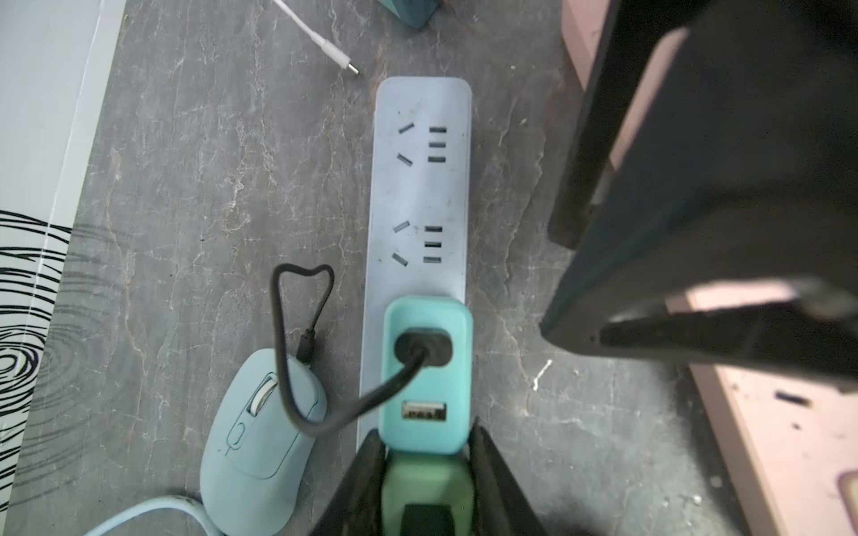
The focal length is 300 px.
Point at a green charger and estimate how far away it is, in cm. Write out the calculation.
Location: (426, 483)
Edges: (381, 494), (475, 494)
Apparent size = 475 - 381 = 94 px
Real size ≈ 2.1 cm
Distance = focal length × real size / apparent size = 300 × 2.1 / 94 = 6.7 cm
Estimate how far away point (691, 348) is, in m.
0.063
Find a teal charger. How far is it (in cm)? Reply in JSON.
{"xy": [425, 371], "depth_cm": 7.5}
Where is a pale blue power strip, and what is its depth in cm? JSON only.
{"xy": [420, 185], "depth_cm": 12.7}
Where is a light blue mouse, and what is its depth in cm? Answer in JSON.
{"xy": [259, 445], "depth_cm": 15.7}
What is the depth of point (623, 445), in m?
0.127
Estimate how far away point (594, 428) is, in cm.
13.2
